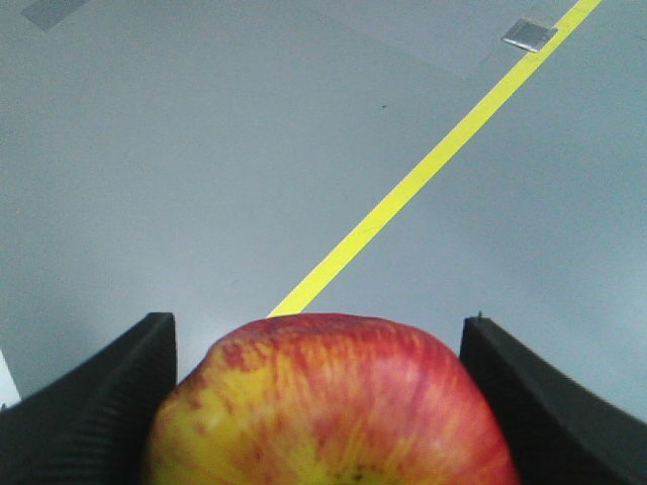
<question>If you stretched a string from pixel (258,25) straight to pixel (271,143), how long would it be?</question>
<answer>55 centimeters</answer>
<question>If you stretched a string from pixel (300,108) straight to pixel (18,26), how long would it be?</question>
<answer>137 centimeters</answer>
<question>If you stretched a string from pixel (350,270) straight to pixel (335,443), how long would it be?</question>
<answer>114 centimeters</answer>
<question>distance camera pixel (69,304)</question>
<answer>131 centimeters</answer>
